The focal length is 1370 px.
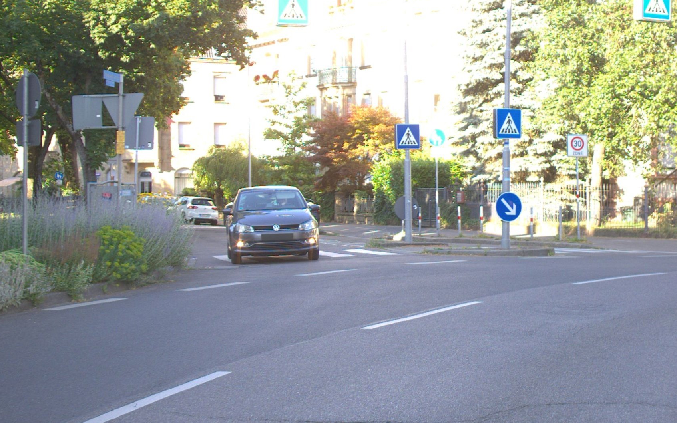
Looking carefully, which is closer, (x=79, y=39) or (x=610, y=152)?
(x=79, y=39)

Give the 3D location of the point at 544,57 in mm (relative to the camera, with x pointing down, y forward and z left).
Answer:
(-5368, 47900, -7226)

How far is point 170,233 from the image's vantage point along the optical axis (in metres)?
20.3

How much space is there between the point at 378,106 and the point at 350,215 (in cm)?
522

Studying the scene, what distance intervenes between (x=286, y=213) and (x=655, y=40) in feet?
54.2

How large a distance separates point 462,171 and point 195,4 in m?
20.8

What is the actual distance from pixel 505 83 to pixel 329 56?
32.3m

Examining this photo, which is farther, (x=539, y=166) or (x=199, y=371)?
(x=539, y=166)

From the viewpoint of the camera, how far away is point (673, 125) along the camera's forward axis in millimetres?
38435

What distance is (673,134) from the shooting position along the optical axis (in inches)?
1539

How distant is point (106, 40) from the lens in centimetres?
3788

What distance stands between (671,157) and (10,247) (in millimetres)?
26279

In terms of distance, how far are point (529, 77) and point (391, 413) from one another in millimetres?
33626

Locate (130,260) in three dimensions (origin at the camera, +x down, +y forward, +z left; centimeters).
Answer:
(67, 1881, 286)

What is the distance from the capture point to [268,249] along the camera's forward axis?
25274mm

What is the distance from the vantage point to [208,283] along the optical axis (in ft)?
63.1

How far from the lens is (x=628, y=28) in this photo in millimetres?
40376

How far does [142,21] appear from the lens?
36.7 metres

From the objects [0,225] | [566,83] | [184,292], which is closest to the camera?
[184,292]

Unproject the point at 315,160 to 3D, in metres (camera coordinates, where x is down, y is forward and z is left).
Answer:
(-2.69, 72.86, 1.24)

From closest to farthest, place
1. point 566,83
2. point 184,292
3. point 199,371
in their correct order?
point 199,371, point 184,292, point 566,83

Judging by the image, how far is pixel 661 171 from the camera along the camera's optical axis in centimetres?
4687
